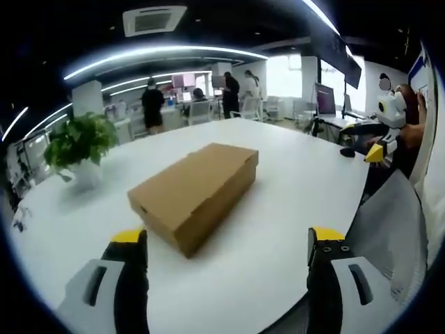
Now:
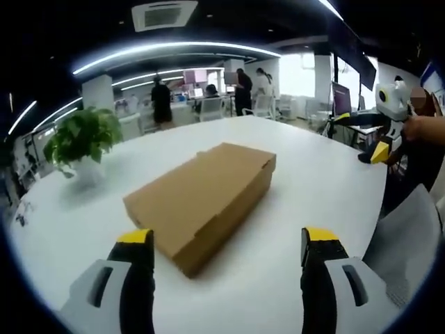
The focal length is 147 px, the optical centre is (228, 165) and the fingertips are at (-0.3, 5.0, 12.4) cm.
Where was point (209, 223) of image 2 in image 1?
[204, 204]
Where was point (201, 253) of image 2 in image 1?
[198, 232]
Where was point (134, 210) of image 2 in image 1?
[138, 199]
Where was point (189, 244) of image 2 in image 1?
[188, 220]
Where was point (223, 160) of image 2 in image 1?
[212, 158]
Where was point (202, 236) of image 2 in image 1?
[198, 215]
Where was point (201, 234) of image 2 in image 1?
[198, 212]
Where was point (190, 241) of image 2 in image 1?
[189, 218]
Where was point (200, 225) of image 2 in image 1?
[196, 205]
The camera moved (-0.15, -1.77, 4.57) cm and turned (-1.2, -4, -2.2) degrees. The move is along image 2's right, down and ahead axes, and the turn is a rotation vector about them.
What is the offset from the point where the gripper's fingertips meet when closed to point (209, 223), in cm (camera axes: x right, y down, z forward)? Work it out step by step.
Match in image 1: (204, 204)
Lens distortion: too large to triangulate
Estimated depth ≈ 17.5 cm
Right of the camera ≈ -2.3 cm
Down from the camera ≈ 7.3 cm
Offset = (right, down, depth) − fingertips = (-2.3, 7.3, 17.5) − (-0.3, 5.0, 12.4) = (-2.0, 2.3, 5.1) cm
If I closed now, would that point be between the fingertips? no
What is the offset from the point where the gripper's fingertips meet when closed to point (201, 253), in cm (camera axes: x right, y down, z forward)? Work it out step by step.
Match in image 1: (198, 232)
Lens distortion: too large to triangulate
Estimated depth ≈ 17.9 cm
Right of the camera ≈ -3.7 cm
Down from the camera ≈ 12.4 cm
Offset = (right, down, depth) − fingertips = (-3.7, 12.4, 17.9) − (-0.3, 5.0, 12.4) = (-3.4, 7.4, 5.5) cm
If I closed now, would that point be between the fingertips? no
